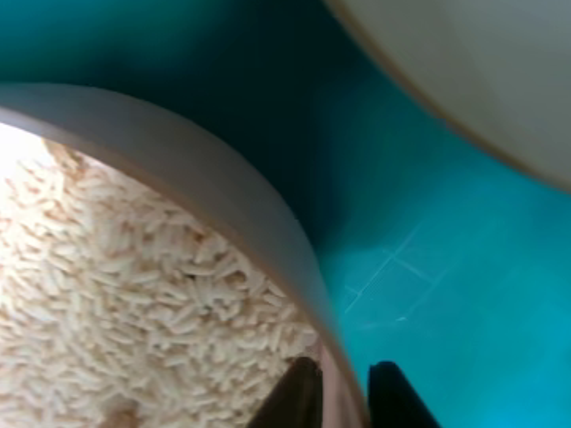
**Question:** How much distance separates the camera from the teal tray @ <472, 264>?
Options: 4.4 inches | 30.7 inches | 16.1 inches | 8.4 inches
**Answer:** 4.4 inches

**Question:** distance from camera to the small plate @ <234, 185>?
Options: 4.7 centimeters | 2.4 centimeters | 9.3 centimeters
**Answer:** 9.3 centimeters

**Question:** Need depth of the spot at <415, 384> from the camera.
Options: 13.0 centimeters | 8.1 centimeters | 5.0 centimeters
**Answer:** 13.0 centimeters

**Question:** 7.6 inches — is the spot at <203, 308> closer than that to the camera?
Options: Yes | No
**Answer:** Yes

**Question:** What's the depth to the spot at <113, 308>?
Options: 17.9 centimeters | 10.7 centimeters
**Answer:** 10.7 centimeters

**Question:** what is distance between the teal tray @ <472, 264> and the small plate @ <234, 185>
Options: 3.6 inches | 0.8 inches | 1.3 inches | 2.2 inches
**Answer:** 2.2 inches

